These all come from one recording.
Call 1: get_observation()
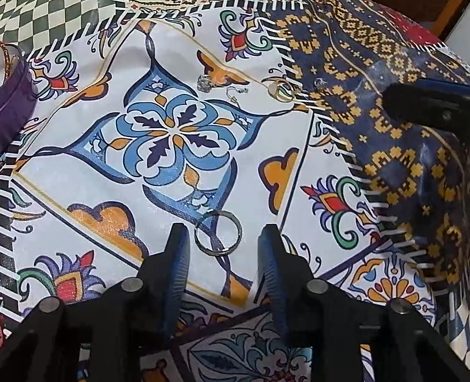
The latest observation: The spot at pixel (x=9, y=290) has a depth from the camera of 0.086 m.
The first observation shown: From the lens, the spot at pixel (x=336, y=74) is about 0.212 m away.
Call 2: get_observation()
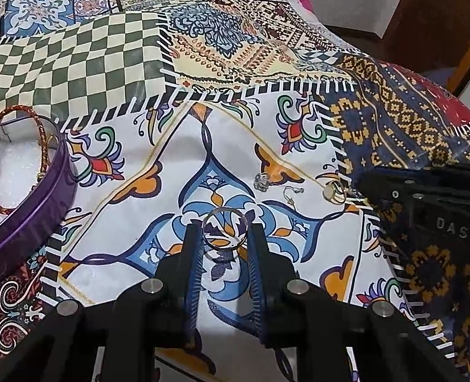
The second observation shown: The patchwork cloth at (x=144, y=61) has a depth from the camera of 0.176 m.
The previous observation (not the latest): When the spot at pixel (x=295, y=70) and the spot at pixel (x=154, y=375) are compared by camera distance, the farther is the spot at pixel (x=295, y=70).
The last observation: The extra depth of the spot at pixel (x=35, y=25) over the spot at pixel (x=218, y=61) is 0.072 m.
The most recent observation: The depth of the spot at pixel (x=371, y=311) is 0.068 m.
